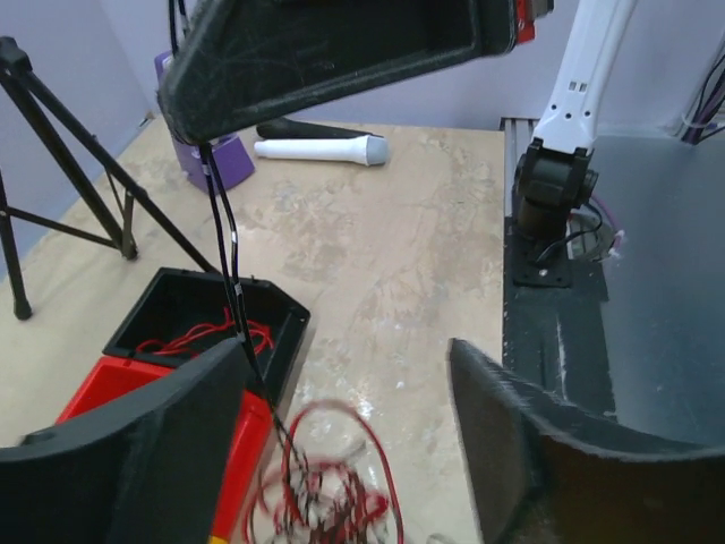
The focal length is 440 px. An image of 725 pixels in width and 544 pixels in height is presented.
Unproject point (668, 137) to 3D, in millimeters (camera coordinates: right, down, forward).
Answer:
(500, -231, 730)

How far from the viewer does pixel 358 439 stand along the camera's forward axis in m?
0.449

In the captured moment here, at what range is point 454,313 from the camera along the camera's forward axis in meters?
0.541

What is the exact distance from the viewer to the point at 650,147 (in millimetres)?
716

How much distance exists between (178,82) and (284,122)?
742mm

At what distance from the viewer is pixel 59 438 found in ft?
0.228

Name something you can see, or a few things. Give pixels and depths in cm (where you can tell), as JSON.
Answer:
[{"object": "black bin", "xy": [284, 329], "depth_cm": 48.9}, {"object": "table", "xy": [419, 261], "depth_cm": 60.0}, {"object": "red bin", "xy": [103, 391], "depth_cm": 43.7}, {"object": "dark cable", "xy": [223, 255]}]

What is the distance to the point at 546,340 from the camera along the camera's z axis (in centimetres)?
50.2

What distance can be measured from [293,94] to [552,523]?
10.1 cm

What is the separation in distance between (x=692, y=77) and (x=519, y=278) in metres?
0.461

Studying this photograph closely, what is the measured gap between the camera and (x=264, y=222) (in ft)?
2.204

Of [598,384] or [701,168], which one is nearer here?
[598,384]

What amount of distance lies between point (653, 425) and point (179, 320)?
0.538 meters

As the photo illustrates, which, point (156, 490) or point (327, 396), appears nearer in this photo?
point (156, 490)

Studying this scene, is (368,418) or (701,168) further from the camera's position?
(701,168)

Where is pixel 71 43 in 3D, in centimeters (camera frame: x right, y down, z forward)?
(-51.3, -39.9, 75.2)

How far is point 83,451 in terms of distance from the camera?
6.3 cm

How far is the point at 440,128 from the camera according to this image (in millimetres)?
815
